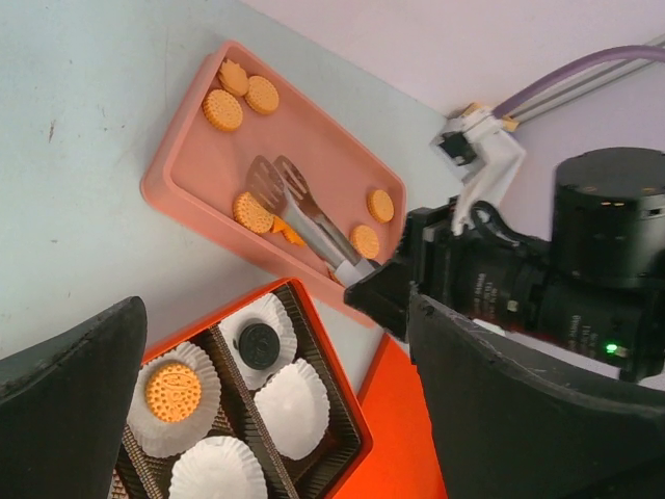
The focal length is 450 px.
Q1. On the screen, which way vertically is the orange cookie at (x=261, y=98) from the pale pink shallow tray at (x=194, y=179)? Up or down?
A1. up

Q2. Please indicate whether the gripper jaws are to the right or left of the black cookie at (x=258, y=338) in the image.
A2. right

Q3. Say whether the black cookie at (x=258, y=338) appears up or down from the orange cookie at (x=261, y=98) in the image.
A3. down

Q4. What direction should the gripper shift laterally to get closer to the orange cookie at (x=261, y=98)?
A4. left

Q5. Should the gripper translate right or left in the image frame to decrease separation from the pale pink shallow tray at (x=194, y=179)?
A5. left

